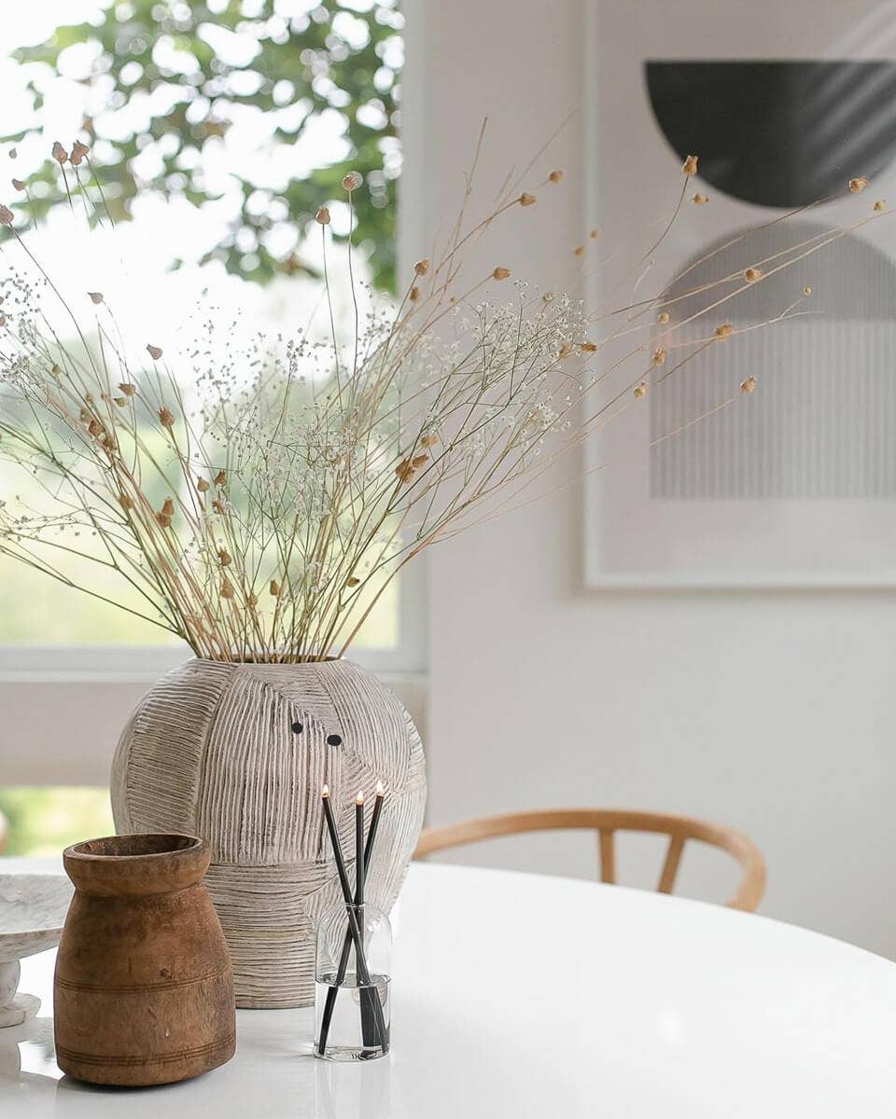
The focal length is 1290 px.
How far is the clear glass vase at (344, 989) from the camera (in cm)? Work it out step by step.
Edge pixels: (355, 906), (352, 1060)
True size ≈ 10.7 cm
Size in the image = sqrt((355 - 352)^2 + (1060 - 906)^2) = 154 px
Distance from the camera = focal length * true size / size in the image = 1290 * 10.7 / 154 = 89.6 cm
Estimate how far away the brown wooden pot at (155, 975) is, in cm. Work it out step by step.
Edge pixels: (144, 834), (144, 1088)
True size ≈ 16.3 cm
Size in the image = 1088 - 834 = 254 px
Distance from the camera = focal length * true size / size in the image = 1290 * 16.3 / 254 = 82.8 cm
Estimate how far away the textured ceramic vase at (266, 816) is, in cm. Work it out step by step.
Edge pixels: (268, 664), (268, 1008)
True size ≈ 25.8 cm
Size in the image = 1008 - 664 = 344 px
Distance from the camera = focal length * true size / size in the image = 1290 * 25.8 / 344 = 96.8 cm
